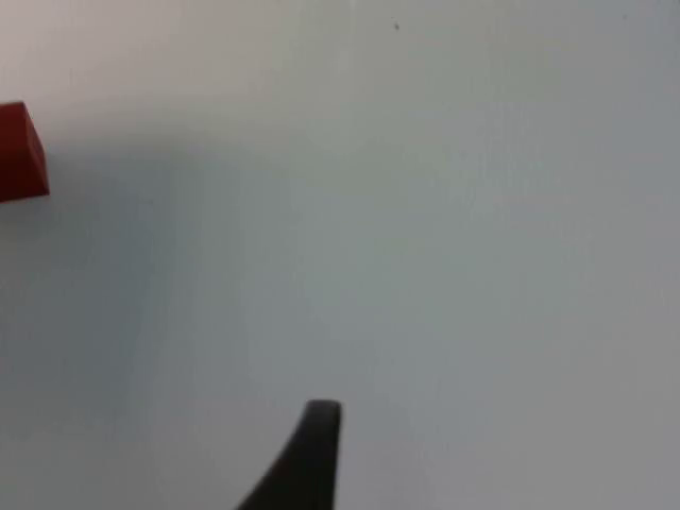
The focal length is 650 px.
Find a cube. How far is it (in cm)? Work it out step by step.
Location: (21, 152)
Edges: (24, 104), (24, 198)
Span in pixels = 198 - 104 = 94 px
True span ≈ 6.3 cm
Depth = focal length · true span / span in pixels = 650 · 6.3 / 94 = 43.6 cm
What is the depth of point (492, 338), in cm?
42.1
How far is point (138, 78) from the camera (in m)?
0.524
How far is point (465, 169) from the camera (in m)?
0.502
